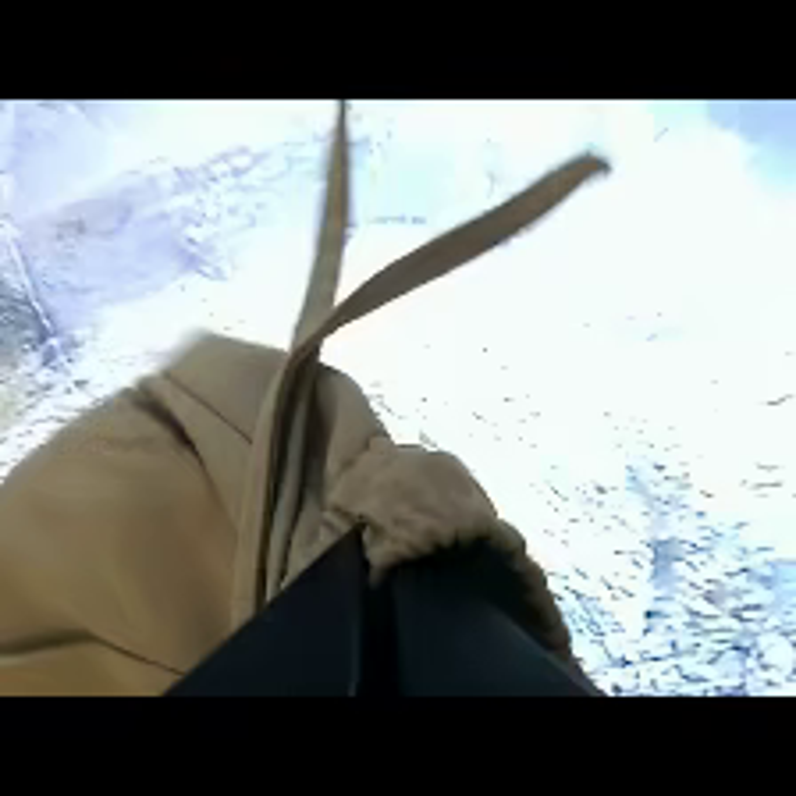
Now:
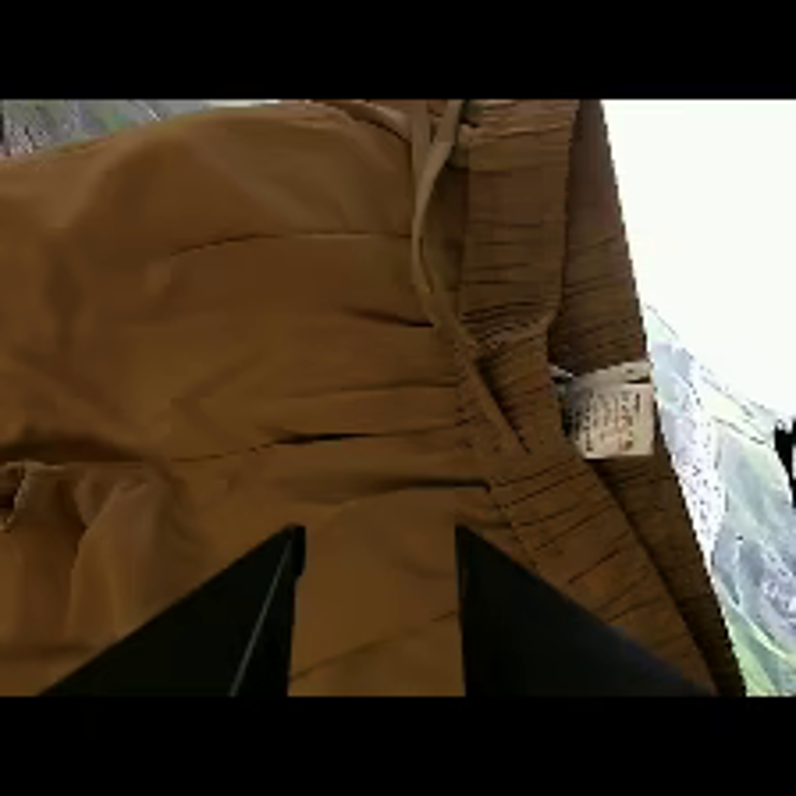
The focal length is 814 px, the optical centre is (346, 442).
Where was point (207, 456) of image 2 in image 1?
out of view
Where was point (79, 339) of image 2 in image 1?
out of view
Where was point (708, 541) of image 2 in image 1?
out of view
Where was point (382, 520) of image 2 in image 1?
out of view
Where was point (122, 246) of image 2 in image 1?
out of view
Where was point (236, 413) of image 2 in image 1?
out of view
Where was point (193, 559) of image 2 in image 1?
out of view
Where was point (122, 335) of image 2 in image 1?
out of view
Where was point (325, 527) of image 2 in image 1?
out of view
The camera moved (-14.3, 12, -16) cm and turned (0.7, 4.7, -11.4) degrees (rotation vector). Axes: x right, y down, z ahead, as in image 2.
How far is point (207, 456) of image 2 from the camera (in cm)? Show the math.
Same point in image 1: out of view, so can't triangulate
Depth by eye ≈ 46.8 cm
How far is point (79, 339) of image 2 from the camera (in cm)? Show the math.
Same point in image 1: out of view, so can't triangulate
Depth by eye ≈ 48.9 cm
